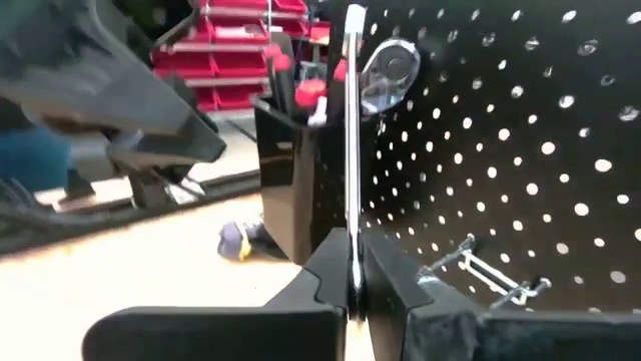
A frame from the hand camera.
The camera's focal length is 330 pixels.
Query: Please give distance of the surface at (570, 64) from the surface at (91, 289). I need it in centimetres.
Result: 52.2cm.
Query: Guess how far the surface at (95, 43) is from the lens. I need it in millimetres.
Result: 140mm.
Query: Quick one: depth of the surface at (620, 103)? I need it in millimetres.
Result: 164mm.
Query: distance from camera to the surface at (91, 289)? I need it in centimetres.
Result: 40.3cm.
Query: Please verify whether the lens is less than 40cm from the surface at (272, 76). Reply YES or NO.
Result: YES.
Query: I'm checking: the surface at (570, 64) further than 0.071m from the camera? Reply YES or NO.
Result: YES.
